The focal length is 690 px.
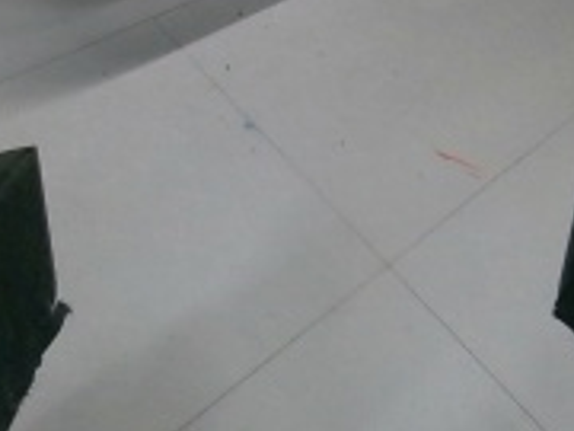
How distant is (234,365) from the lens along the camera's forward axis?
14.3 cm

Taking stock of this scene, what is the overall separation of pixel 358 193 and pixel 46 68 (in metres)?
0.084

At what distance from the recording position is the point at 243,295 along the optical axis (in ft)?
0.502

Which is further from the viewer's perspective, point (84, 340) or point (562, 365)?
point (562, 365)

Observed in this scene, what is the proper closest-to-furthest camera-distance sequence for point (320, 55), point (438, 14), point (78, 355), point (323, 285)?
point (78, 355), point (323, 285), point (320, 55), point (438, 14)

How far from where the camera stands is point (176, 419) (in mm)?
134

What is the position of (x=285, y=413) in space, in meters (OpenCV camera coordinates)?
(0.000, 0.041, 0.140)

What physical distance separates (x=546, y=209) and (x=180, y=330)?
10.7 cm

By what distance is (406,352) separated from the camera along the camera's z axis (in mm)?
155

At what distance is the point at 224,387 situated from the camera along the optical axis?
0.460 feet

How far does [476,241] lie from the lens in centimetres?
17.8

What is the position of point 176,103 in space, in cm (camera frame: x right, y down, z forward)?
(-2.8, -2.8, 17.8)

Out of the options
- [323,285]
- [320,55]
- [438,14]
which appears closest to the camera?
[323,285]

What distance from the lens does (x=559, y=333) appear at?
169 millimetres

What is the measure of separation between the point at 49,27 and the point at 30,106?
0.027 meters

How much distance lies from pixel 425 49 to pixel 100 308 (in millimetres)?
127

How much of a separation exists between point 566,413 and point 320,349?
2.32 inches

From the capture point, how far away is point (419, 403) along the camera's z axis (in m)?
0.149

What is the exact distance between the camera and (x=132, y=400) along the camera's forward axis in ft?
0.439

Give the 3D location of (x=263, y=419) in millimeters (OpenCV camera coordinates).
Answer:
(-5, 42, 138)

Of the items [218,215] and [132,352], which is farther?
[218,215]

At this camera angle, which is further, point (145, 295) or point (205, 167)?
point (205, 167)
